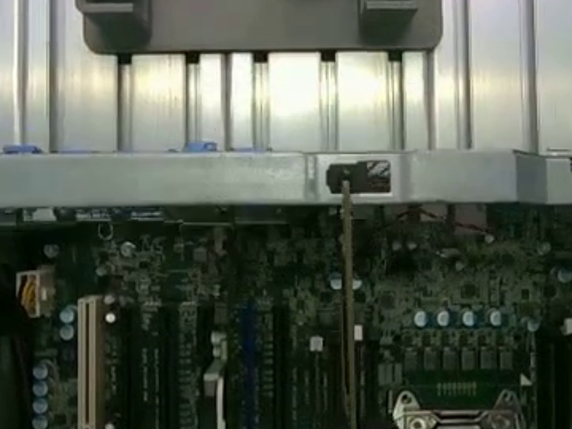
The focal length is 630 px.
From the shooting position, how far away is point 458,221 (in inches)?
12.50

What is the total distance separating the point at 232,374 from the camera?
1.123 feet

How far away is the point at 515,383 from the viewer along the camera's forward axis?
342 mm

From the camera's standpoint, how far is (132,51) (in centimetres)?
36.7

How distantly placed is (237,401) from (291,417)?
1.21 inches

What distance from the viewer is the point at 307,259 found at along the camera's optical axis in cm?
34.7

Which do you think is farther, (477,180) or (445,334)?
(445,334)

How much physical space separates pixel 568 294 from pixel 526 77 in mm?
129

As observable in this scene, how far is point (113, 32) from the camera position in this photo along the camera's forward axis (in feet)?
1.15

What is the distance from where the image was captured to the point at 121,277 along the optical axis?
34.8cm

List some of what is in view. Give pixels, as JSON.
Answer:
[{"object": "ram", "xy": [348, 288]}]

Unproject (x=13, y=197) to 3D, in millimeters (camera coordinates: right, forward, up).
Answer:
(-84, 198, 5)

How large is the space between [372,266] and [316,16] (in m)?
0.15

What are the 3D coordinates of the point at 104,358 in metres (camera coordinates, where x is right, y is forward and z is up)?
(-0.098, 0.346, -0.078)

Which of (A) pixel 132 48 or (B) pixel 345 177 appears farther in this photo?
(A) pixel 132 48

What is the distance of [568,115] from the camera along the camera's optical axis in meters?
0.36

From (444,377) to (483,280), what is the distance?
5.8 cm

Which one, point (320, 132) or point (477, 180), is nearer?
point (477, 180)
